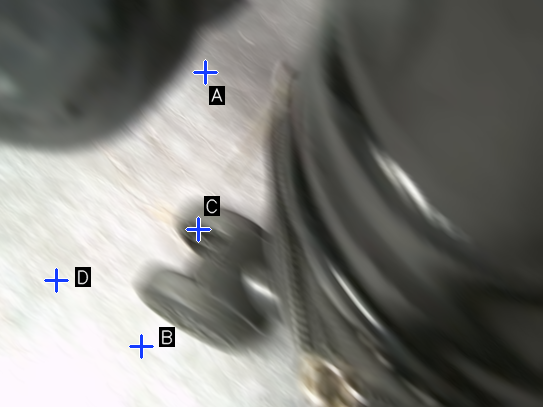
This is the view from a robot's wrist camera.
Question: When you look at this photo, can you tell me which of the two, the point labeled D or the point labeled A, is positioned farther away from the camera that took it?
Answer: The point labeled A

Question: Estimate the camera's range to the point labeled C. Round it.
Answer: 21 cm

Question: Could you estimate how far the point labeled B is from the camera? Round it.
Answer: 20 cm

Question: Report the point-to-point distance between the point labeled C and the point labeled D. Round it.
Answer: 8 cm

